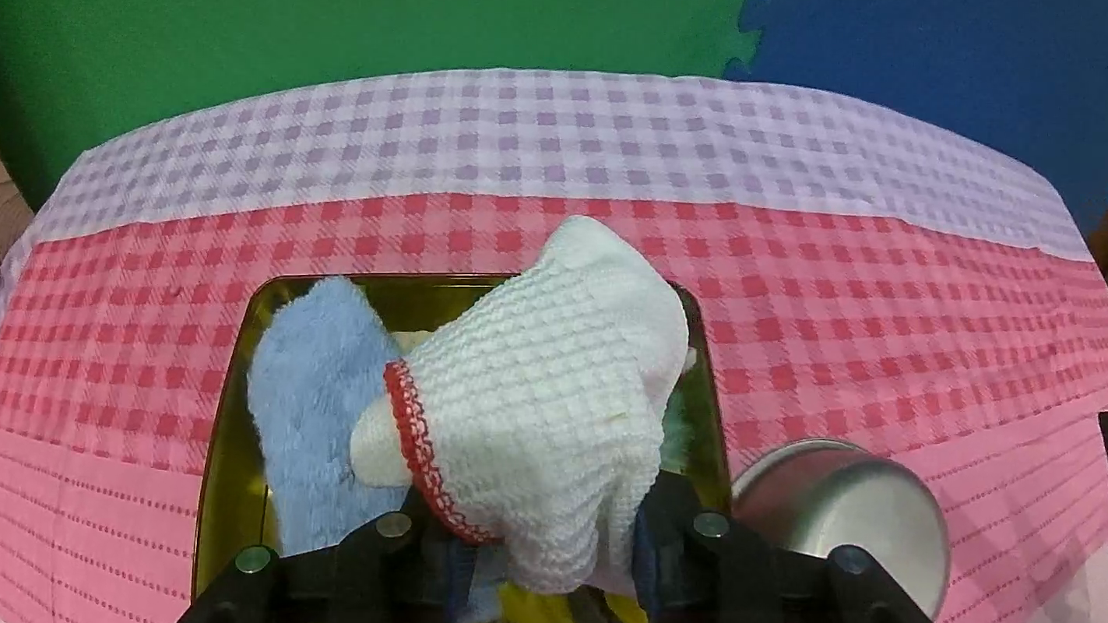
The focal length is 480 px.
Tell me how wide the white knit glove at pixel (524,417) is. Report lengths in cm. 5.2
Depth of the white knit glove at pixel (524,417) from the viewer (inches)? 3.2
